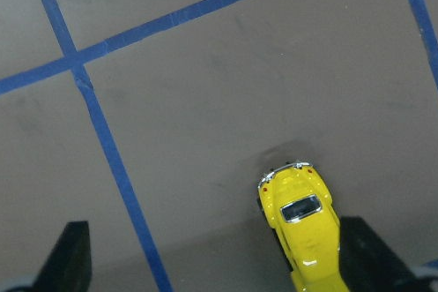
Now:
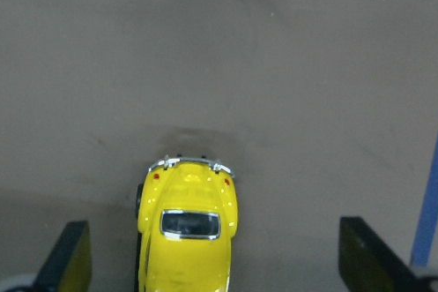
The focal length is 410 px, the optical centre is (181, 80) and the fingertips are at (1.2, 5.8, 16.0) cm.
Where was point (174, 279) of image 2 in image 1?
[308, 245]
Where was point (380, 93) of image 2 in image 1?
[377, 64]
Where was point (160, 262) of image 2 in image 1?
[295, 239]
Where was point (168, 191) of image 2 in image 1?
[277, 195]
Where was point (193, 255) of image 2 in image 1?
[312, 226]
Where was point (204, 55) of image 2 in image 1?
[254, 100]
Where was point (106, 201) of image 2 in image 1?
[242, 219]
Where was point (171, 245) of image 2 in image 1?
[296, 226]
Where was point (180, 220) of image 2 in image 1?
[293, 209]
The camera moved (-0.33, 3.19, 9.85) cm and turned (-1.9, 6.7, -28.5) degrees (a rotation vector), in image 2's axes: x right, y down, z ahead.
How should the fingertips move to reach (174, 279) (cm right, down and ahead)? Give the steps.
Same point in image 1: (308, 245)
Lens distortion: small
Without the rotation = (308, 245) rotated by (1.9, -6.7, 28.5) degrees = (171, 255)
Parallax in y = 255 - 279 = -24 px
Pixels from centre = 255 - 80 = 175 px
Depth = (focal length * move down - pixels from centre * move ahead) / parallax = (410 * 3.19 - 175 * 9.85) / (-24) = (1307.9 - 1723.75) / (-24) = -415.85 / (-24) = 17.3 cm
Right of the camera = (x - centre x) * depth / focal length = (174 - 181) * 17.3 / 410 = -0.3 cm
Down from the camera = (y - centre y) * depth / focal length = (279 - 80) * 17.3 / 410 = 8.4 cm
Offset = (right, down, depth) - fingertips = (-0.3, 8.4, 17.3) - (1.2, 5.8, 16.0) = (-1.5, 2.6, 1.3) cm
Between the fingers? no
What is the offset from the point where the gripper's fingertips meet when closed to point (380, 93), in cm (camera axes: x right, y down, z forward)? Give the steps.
Same point in image 1: (377, 64)
Lens distortion: small
Without the rotation = (377, 64) rotated by (1.9, -6.7, 28.5) degrees = (311, 132)
Parallax in x = 311 - 380 = -69 px
Pixels from centre = 311 - 181 = 130 px
Depth = (focal length * move right - pixels from centre * move ahead) / parallax = (410 * (-0.33) - 130 * 9.85) / (-69) = (-135.3 - 1280.5) / (-69) = -1415.8 / (-69) = 20.5 cm
Right of the camera = (x - centre x) * depth / focal length = (380 - 181) * 20.5 / 410 = 9.9 cm
Down from the camera = (y - centre y) * depth / focal length = (93 - 80) * 20.5 / 410 = 0.7 cm
Offset = (right, down, depth) - fingertips = (9.9, 0.7, 20.5) - (1.2, 5.8, 16.0) = (8.7, -5.1, 4.5) cm
Between the fingers? no
